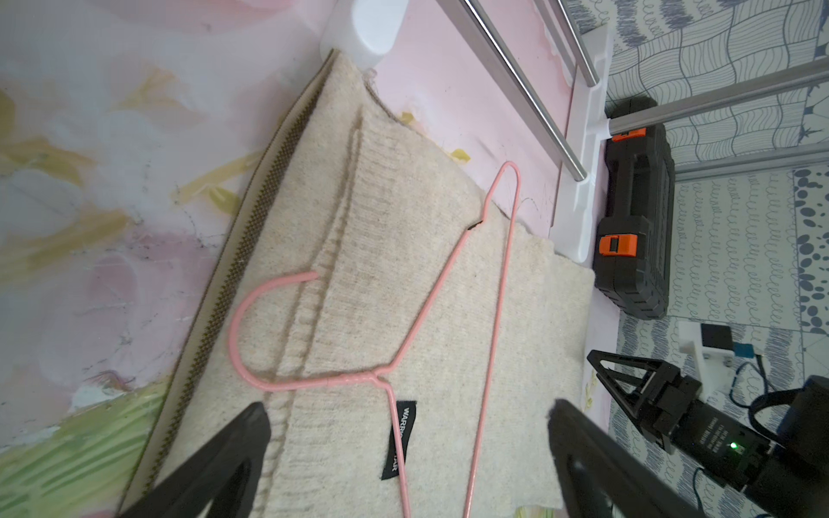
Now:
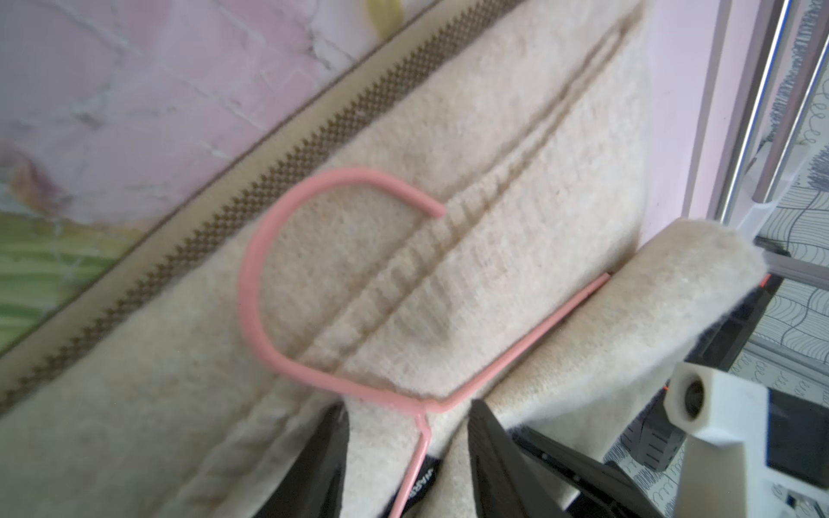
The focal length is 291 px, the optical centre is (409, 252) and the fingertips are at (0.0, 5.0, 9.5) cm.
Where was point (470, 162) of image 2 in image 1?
[311, 243]
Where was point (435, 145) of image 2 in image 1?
[283, 252]
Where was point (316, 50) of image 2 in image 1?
[205, 244]
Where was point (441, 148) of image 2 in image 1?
[288, 250]
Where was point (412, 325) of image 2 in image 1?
[330, 337]
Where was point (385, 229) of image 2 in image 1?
[283, 303]
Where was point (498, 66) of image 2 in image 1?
[294, 198]
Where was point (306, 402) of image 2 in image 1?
[291, 406]
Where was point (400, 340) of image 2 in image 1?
[327, 348]
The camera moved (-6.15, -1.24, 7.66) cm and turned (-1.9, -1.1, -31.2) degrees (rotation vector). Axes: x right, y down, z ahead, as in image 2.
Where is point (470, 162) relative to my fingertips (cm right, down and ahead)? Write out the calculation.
Same point in image 1: (311, 243)
Lens distortion: small
Without the rotation = (311, 243) rotated by (1.9, 1.1, 31.2) degrees = (338, 186)
Shift in x = 338 - 470 = -132 px
Pixels from centre = 338 - 409 = -71 px
Depth = (focal length * move right - pixels from centre * move ahead) / shift = (291 * (-6.15) - (-71) * 7.66) / (-132) = (-1789.65 - (-543.86)) / (-132) = -1245.79 / (-132) = 9.4 cm
Right of the camera = (x - centre x) * depth / focal length = (470 - 409) * 9.4 / 291 = 2.0 cm
Down from the camera = (y - centre y) * depth / focal length = (162 - 252) * 9.4 / 291 = -2.9 cm
From the fingertips = (right, down, depth) - fingertips = (2.0, -2.9, 9.4) - (0.0, 5.0, 9.5) = (2.0, -7.9, -0.1) cm
Would the fingertips close on that exact spot? no
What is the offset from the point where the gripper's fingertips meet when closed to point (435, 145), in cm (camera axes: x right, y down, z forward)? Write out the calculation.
Same point in image 1: (283, 252)
Lens distortion: small
Without the rotation = (283, 252) rotated by (1.9, 1.1, 31.2) degrees = (309, 179)
Shift in x = 309 - 435 = -126 px
Pixels from centre = 309 - 409 = -100 px
Depth = (focal length * move right - pixels from centre * move ahead) / shift = (291 * (-6.15) - (-100) * 7.66) / (-126) = (-1789.65 - (-766)) / (-126) = -1023.65 / (-126) = 8.1 cm
Right of the camera ~ 0.7 cm
Down from the camera ~ -2.8 cm
From the fingertips = (right, down, depth) - fingertips = (0.7, -2.8, 8.1) - (0.0, 5.0, 9.5) = (0.7, -7.8, -1.4) cm
Would the fingertips close on that exact spot? no
